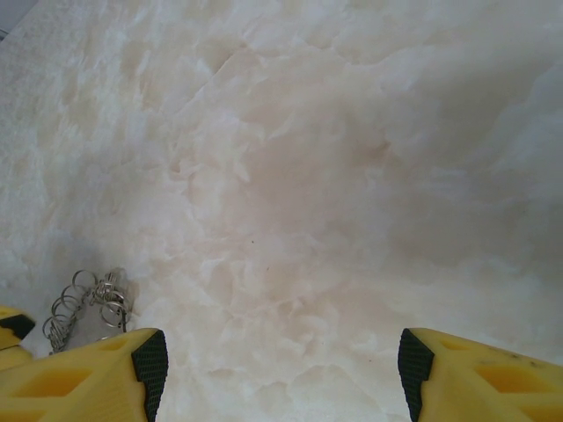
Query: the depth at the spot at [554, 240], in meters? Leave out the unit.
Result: 0.120
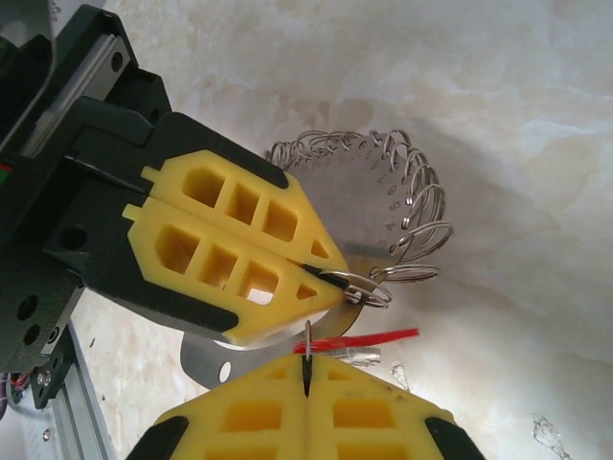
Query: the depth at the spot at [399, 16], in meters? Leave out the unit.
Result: 0.191
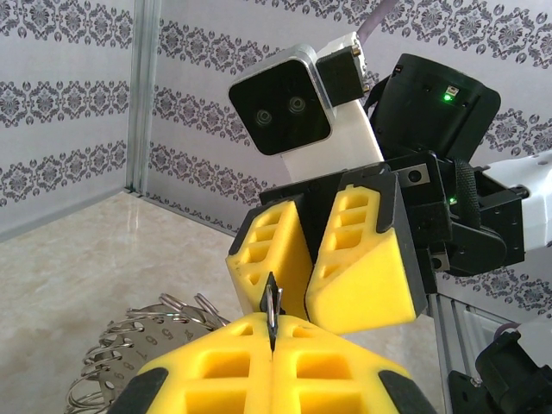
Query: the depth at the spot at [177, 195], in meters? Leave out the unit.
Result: 0.845
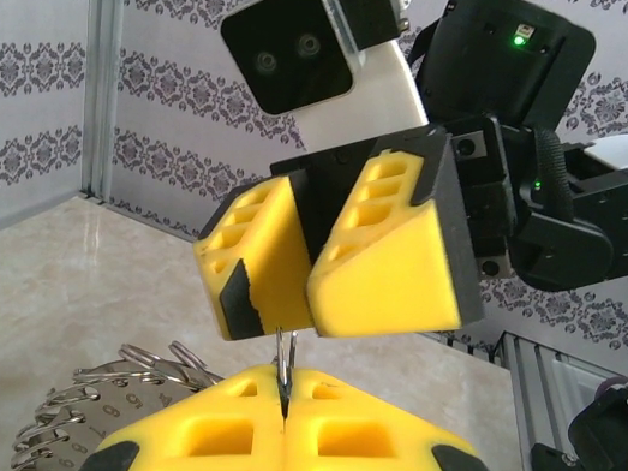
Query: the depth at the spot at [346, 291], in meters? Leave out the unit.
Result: 0.112
